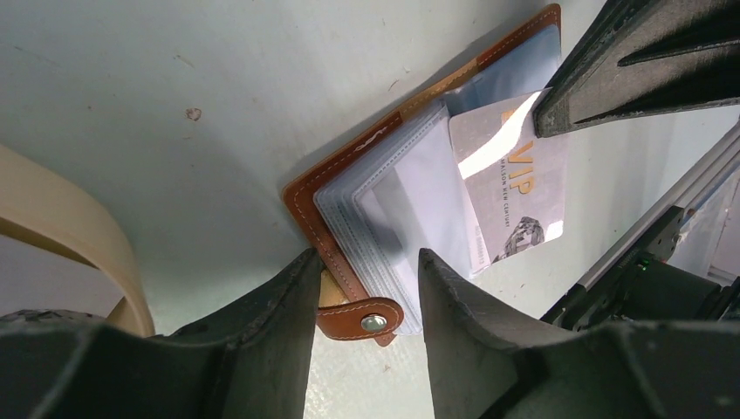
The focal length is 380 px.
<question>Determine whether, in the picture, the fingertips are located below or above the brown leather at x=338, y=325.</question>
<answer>above</answer>
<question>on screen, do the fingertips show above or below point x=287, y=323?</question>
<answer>above</answer>
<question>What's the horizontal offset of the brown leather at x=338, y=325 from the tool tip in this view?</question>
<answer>1.2 cm left</answer>
